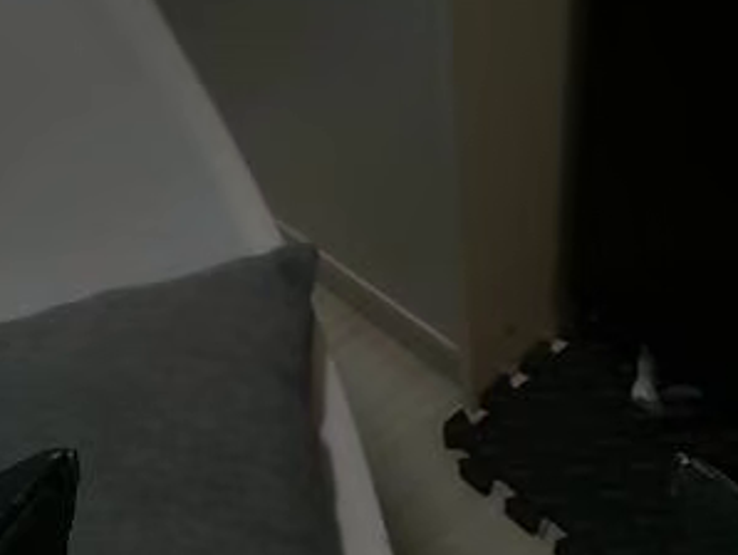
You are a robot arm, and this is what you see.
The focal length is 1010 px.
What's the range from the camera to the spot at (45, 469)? 10.0cm
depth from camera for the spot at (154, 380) 37.1cm
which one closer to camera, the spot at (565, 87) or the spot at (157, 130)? the spot at (157, 130)
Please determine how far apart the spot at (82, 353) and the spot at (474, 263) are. 46.4cm
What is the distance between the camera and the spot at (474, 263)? 80.8cm
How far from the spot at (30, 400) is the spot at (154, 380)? 4.6cm
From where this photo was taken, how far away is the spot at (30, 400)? 36.6cm
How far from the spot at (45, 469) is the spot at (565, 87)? 71.5cm
